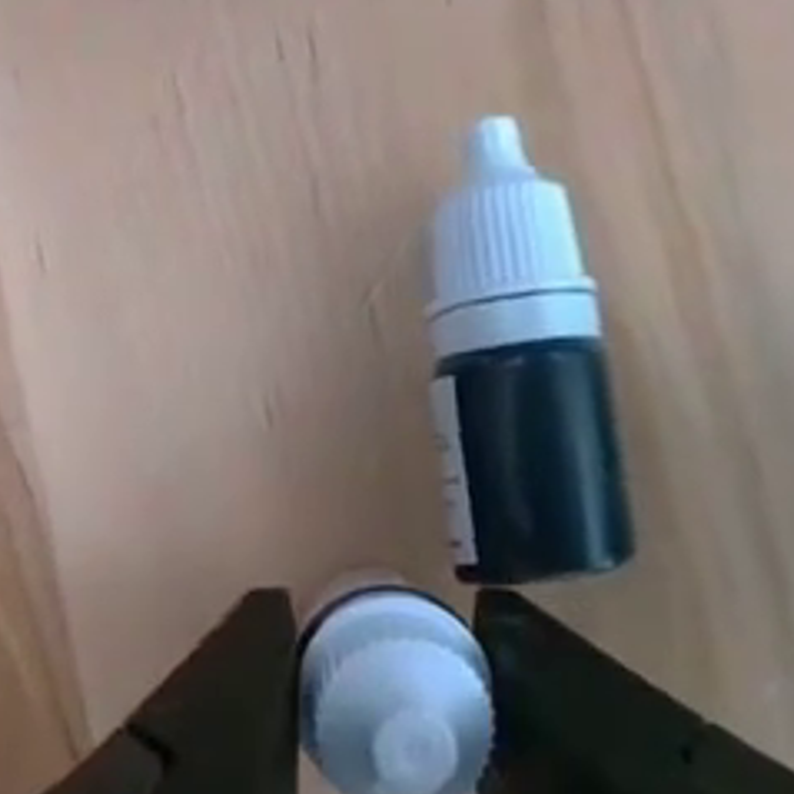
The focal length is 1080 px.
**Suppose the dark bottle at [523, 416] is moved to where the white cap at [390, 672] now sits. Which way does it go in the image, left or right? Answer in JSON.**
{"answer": "left"}

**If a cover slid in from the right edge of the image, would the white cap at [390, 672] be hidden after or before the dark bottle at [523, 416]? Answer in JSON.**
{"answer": "after"}

